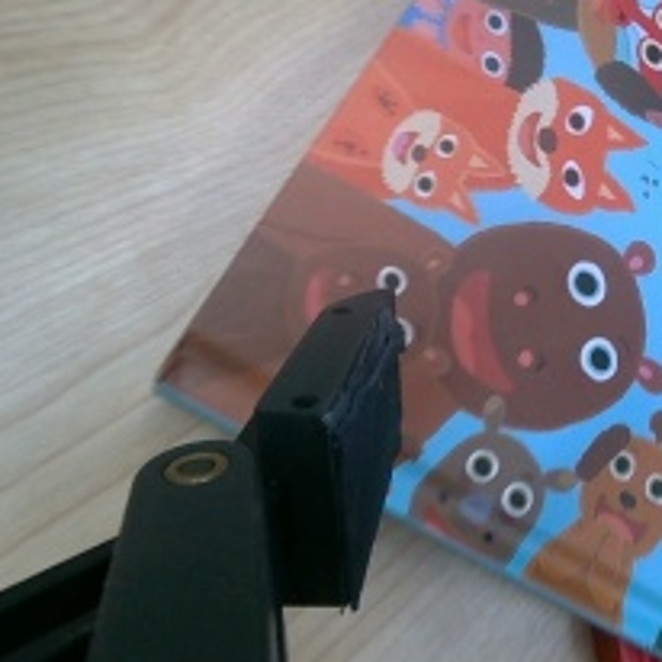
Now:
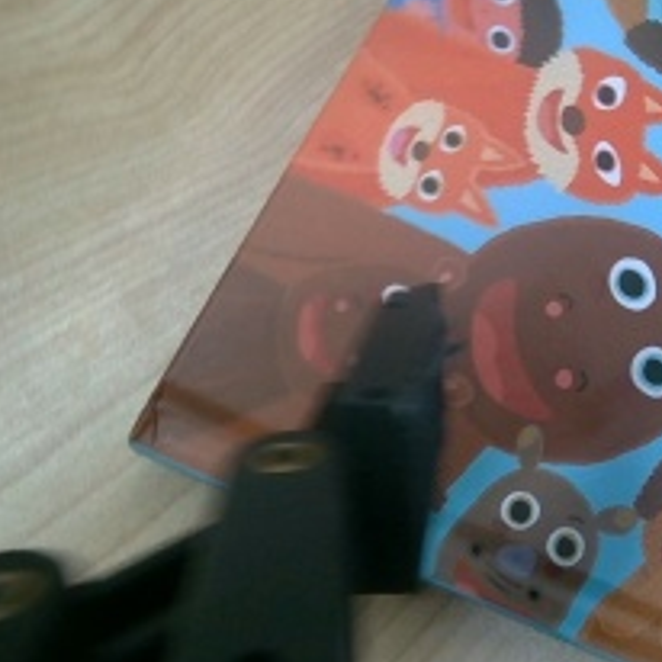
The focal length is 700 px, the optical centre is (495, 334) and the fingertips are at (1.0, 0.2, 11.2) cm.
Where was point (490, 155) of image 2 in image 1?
[476, 163]
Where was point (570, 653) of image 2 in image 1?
[514, 589]
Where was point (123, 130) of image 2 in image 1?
[147, 105]
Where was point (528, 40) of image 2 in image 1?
[515, 67]
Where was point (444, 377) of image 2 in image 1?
[424, 350]
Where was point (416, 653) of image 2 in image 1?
[381, 586]
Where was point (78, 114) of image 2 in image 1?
[106, 86]
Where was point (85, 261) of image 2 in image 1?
[107, 220]
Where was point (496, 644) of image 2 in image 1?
[449, 582]
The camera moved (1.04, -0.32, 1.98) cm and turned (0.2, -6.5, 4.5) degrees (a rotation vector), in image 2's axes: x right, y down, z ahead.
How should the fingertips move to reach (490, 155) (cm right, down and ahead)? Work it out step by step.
Same point in image 1: (476, 163)
Lens distortion: small
Corrected for the turn = (476, 163) rotated by (-0.2, 6.5, -4.5) degrees = (542, 164)
Parallax in x = 542 − 490 = 52 px
Pixels from centre = 542 − 495 = 47 px
Depth = (focal length × move right − pixels from centre × move ahead) / parallax = (700 × 1.04 − 47 × 1.98) / 52 = (728 − 93.06) / 52 = 634.94 / 52 = 12.2 cm
Right of the camera = (x − centre x) × depth / focal length = (490 − 495) × 12.2 / 700 = -0.1 cm
Down from the camera = (y − centre y) × depth / focal length = (155 − 334) × 12.2 / 700 = -3.1 cm
From the fingertips = (right, down, depth) − fingertips = (-0.1, -3.1, 12.2) − (1.0, 0.2, 11.2) = (-1.1, -3.3, 1.0) cm
If I closed now, would that point be between the fingertips? no
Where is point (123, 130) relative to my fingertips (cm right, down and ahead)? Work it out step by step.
Same point in image 1: (147, 105)
Lens distortion: small
Corrected for the turn = (147, 105) rotated by (-0.2, 6.5, -4.5) degrees = (226, 142)
Parallax in x = 226 − 123 = 103 px
Pixels from centre = 226 − 495 = -269 px
Depth = (focal length × move right − pixels from centre × move ahead) / parallax = (700 × 1.04 − (-269) × 1.98) / 103 = (728 − (-532.62)) / 103 = 1260.62 / 103 = 12.2 cm
Right of the camera = (x − centre x) × depth / focal length = (123 − 495) × 12.2 / 700 = -6.5 cm
Down from the camera = (y − centre y) × depth / focal length = (130 − 334) × 12.2 / 700 = -3.6 cm
From the fingertips = (right, down, depth) − fingertips = (-6.5, -3.6, 12.2) − (1.0, 0.2, 11.2) = (-7.5, -3.8, 1.0) cm
If I closed now, would that point be between the fingertips? no
